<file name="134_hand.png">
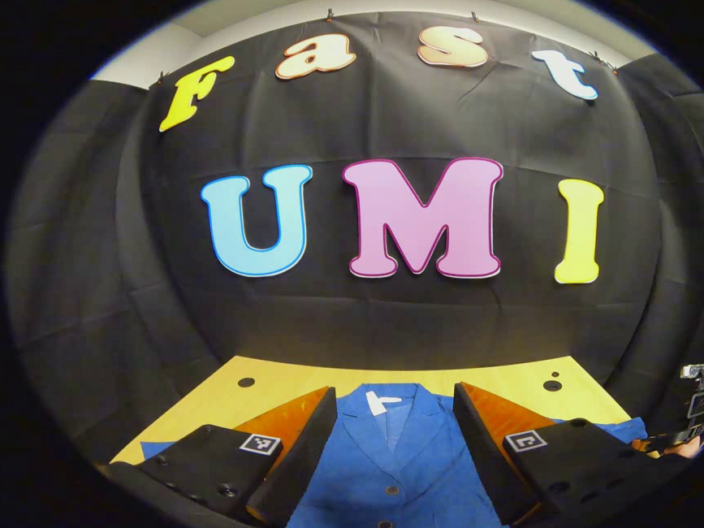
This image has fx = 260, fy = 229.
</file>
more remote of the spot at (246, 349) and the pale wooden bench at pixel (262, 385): spot at (246, 349)
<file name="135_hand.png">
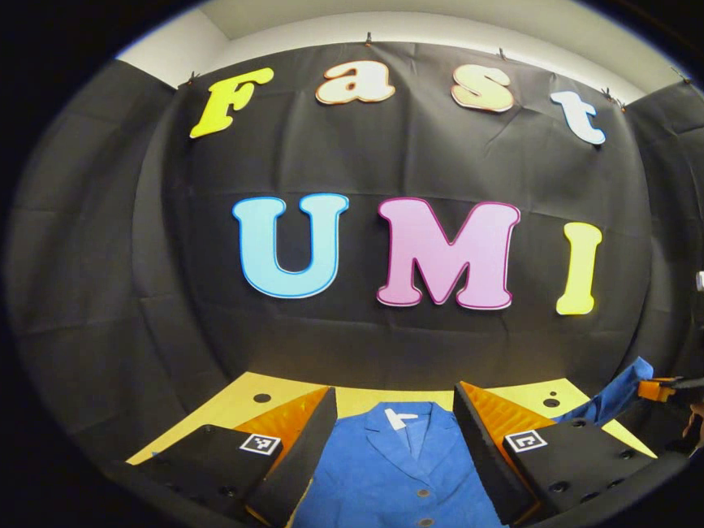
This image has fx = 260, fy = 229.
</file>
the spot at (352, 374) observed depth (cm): 71.7
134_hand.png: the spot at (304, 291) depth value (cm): 67.5
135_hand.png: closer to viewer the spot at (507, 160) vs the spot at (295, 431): spot at (295, 431)
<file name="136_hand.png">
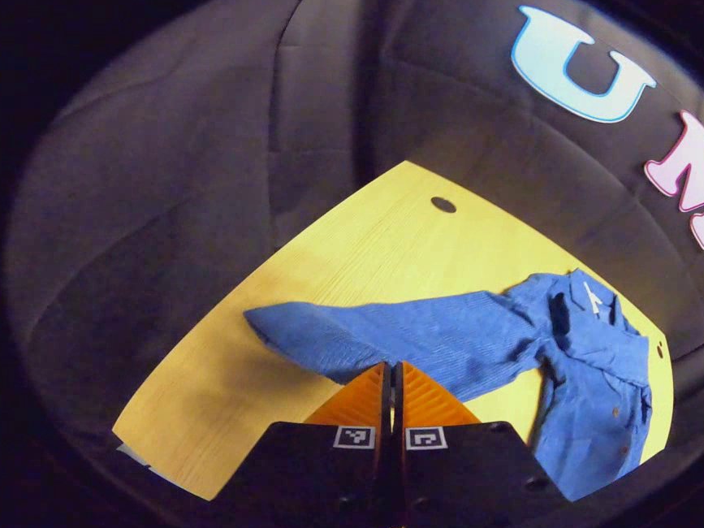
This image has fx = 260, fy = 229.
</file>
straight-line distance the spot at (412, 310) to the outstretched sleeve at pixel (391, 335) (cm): 4.8
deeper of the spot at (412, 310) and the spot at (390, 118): spot at (390, 118)
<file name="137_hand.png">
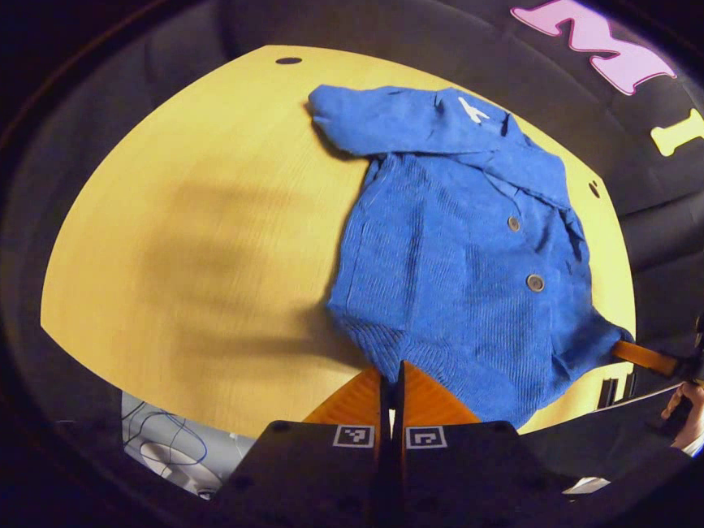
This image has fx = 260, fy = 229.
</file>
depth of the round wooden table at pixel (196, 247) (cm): 21.6
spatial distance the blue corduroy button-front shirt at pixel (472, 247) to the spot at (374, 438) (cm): 24.7
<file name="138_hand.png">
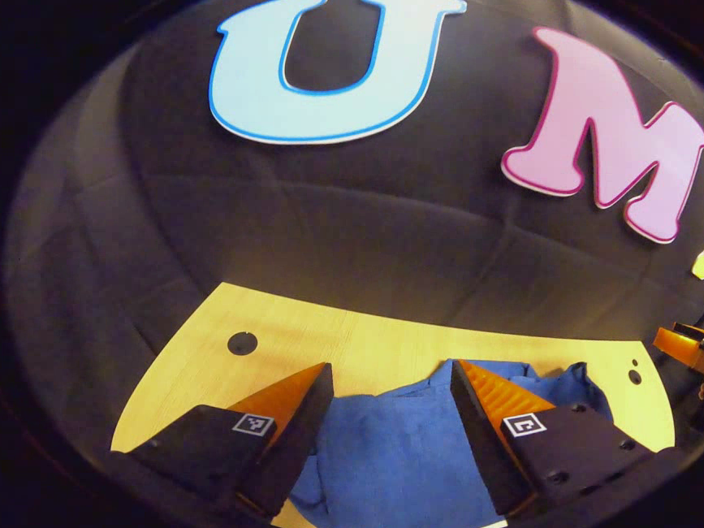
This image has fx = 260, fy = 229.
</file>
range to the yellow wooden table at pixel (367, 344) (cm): 42.3
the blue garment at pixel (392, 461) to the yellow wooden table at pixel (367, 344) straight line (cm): 23.1
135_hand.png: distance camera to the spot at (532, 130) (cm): 53.0
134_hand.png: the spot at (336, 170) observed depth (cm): 58.6
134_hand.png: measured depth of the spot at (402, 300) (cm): 62.2
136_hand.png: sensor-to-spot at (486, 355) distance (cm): 25.7
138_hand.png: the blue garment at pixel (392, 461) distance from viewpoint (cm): 22.1
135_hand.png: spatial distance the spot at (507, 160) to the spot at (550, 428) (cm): 72.9
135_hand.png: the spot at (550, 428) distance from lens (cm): 5.5
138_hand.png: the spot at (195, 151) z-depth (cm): 33.6
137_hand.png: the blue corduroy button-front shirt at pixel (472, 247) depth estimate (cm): 26.0
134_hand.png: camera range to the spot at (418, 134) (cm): 51.9
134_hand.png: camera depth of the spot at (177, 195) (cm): 70.8
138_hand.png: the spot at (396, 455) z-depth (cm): 22.9
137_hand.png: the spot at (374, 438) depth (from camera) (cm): 6.6
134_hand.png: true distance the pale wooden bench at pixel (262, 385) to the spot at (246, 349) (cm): 18.7
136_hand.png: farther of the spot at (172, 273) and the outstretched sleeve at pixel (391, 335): spot at (172, 273)
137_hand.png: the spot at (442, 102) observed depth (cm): 35.5
